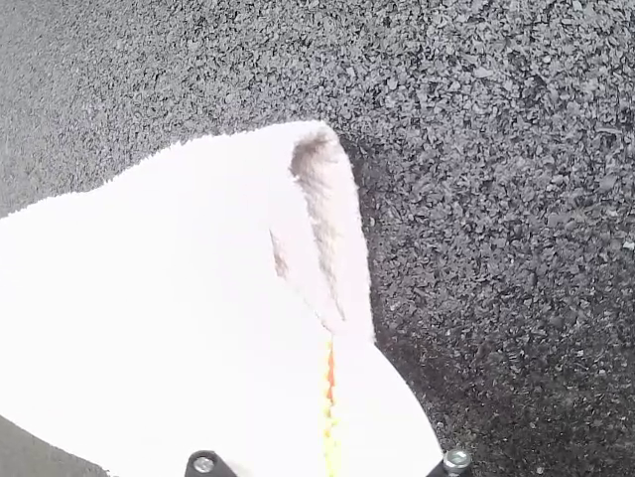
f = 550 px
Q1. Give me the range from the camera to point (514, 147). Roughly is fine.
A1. roughly 9cm

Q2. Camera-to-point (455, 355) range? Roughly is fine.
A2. roughly 10cm

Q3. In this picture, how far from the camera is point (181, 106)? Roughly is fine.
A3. roughly 14cm

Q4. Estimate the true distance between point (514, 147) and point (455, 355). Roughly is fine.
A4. roughly 4cm

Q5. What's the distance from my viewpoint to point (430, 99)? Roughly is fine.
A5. roughly 10cm

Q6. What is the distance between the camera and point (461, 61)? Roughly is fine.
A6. roughly 10cm

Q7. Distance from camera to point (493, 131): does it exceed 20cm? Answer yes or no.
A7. no

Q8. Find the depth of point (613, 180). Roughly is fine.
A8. roughly 8cm

